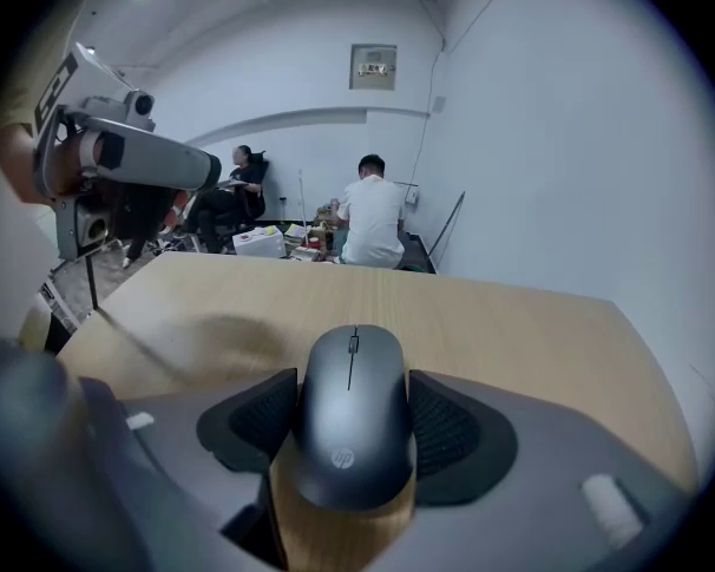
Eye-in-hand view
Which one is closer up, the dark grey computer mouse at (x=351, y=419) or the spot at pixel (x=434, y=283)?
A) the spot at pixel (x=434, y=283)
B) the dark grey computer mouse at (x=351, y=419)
B)
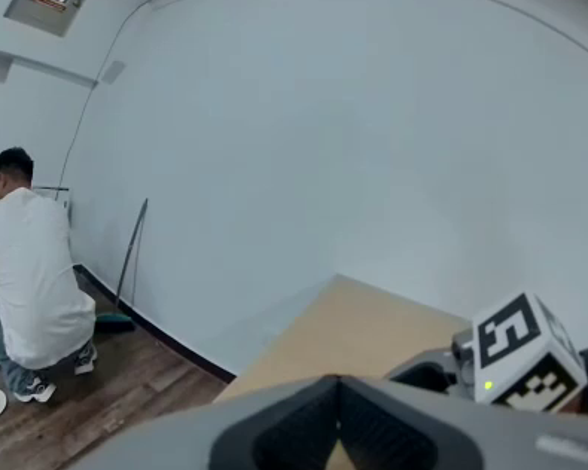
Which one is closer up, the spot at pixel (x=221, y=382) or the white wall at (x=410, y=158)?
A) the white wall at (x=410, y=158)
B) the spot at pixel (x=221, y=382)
A)
